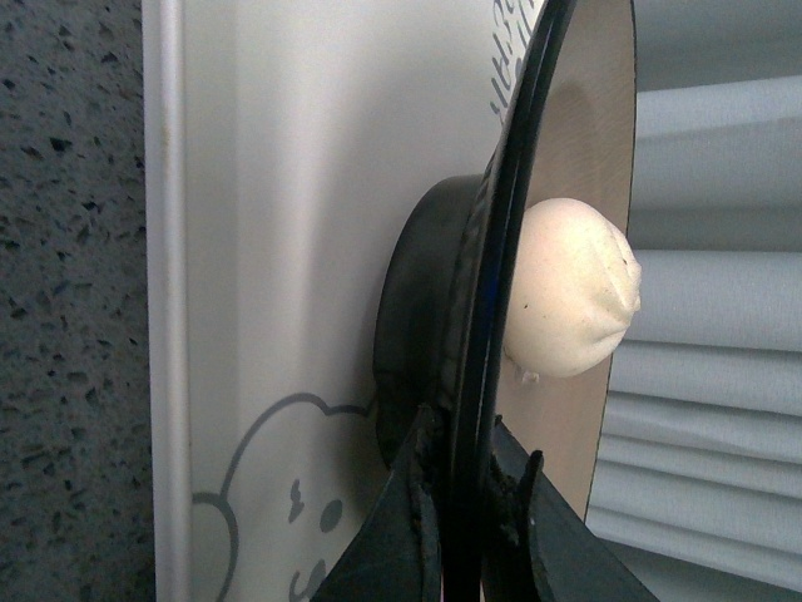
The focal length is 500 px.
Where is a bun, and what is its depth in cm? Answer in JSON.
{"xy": [570, 295], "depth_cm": 13.7}
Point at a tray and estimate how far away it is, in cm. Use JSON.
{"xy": [287, 188], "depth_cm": 11.8}
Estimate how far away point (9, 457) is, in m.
0.073
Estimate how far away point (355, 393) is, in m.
0.146
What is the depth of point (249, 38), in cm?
10.5
